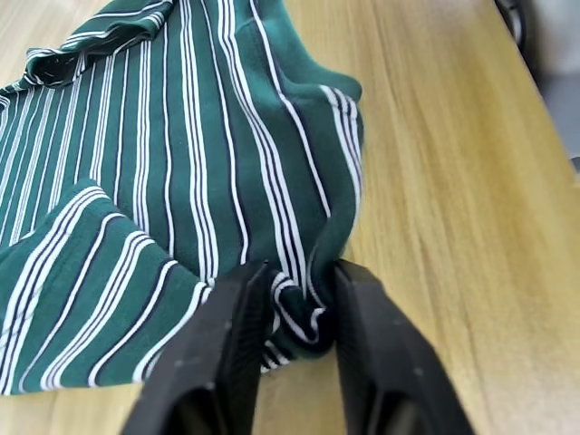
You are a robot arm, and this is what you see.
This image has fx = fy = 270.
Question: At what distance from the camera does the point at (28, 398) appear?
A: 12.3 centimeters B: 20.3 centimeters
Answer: A

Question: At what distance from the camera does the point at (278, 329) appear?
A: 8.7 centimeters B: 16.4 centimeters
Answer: A

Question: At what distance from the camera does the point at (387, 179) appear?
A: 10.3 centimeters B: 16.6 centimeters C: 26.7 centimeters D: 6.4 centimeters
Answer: A

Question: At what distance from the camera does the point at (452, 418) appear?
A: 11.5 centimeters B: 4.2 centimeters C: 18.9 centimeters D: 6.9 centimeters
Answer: B

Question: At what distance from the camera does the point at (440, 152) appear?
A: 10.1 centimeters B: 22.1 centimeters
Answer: A

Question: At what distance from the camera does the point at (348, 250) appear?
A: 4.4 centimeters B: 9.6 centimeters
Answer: B

